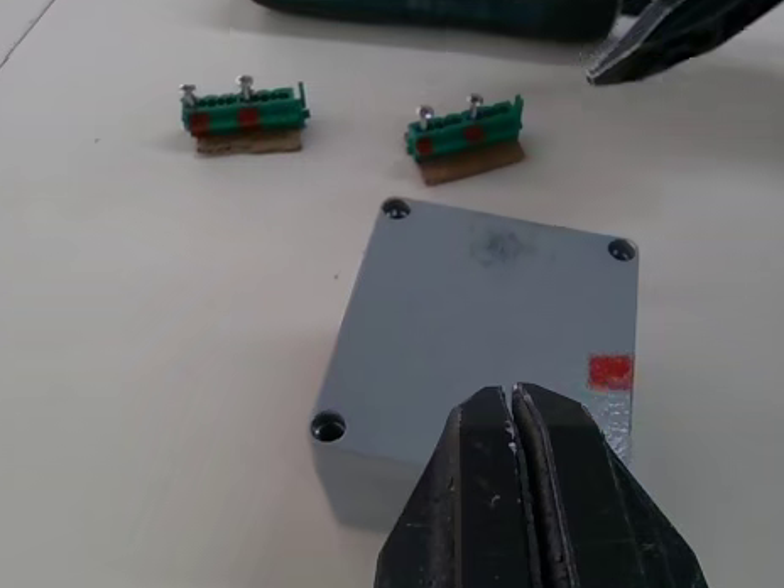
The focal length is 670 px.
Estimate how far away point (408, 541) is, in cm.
6.7
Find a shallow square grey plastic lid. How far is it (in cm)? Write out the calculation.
Location: (470, 299)
Edges: (332, 360), (590, 376)
Apparent size = sqrt((590 - 332)**2 + (376 - 360)**2) = 258 px
Physical size ~ 5.9 cm
Depth = focal length * physical size / apparent size = 670 * 5.9 / 258 = 15.3 cm
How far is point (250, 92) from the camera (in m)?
0.252
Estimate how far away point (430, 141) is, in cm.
25.2
